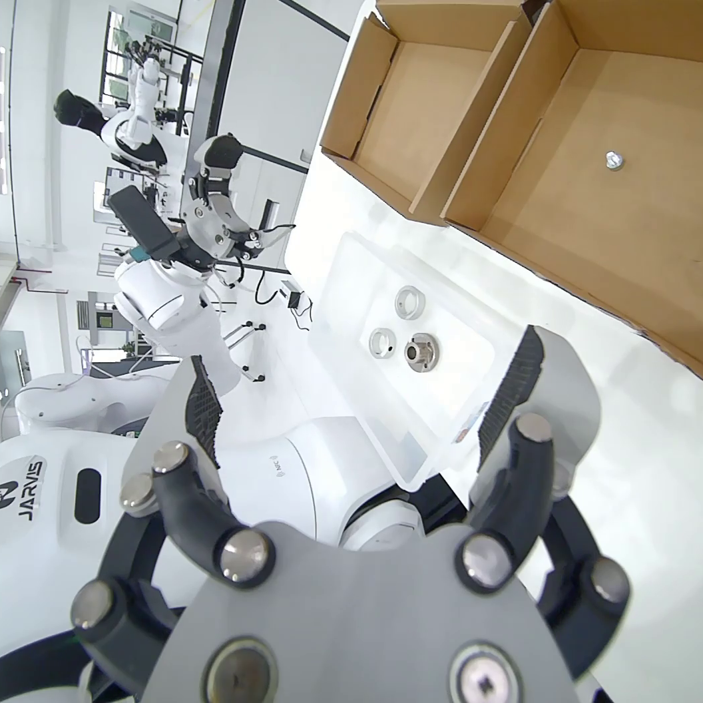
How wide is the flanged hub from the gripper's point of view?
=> 0.047 m
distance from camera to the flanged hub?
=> 0.431 m
